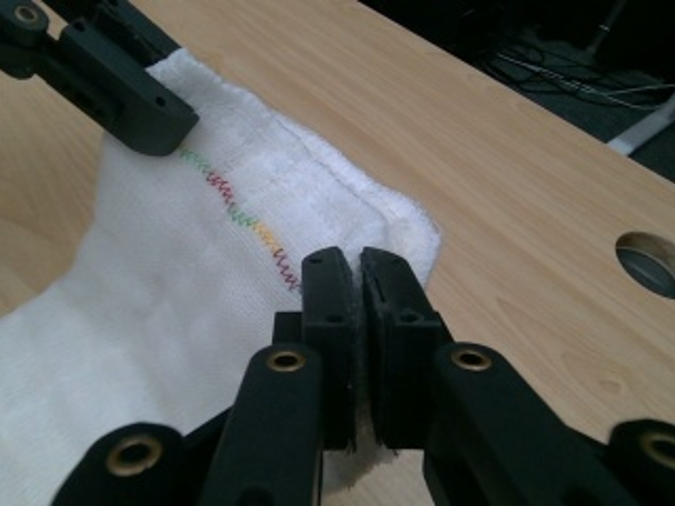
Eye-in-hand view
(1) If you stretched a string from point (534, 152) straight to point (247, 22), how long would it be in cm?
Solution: About 26 cm
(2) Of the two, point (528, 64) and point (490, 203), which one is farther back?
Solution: Point (528, 64)
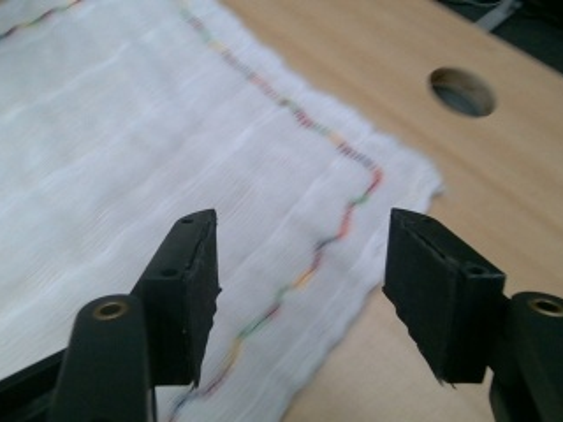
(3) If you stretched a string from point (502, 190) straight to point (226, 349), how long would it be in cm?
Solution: About 19 cm
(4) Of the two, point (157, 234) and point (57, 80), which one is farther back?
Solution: Point (57, 80)
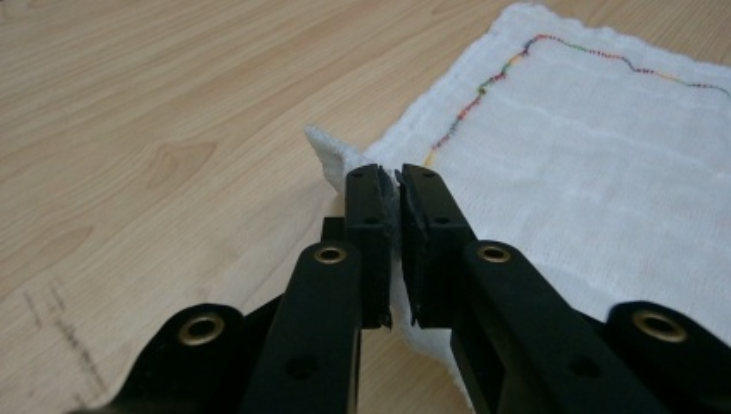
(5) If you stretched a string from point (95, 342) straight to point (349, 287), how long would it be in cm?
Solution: About 13 cm
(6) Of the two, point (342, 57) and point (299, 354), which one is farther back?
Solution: Point (342, 57)
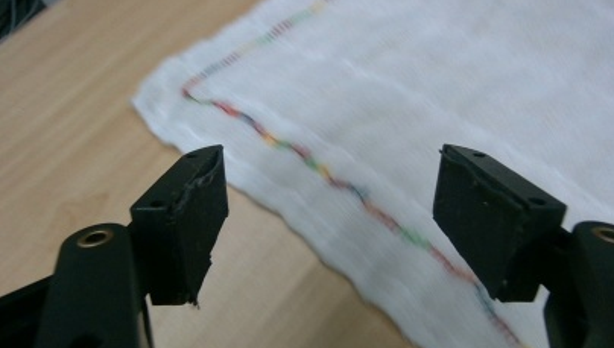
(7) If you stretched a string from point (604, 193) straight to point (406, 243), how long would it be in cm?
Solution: About 8 cm
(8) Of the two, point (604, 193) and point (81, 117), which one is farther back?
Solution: Point (81, 117)
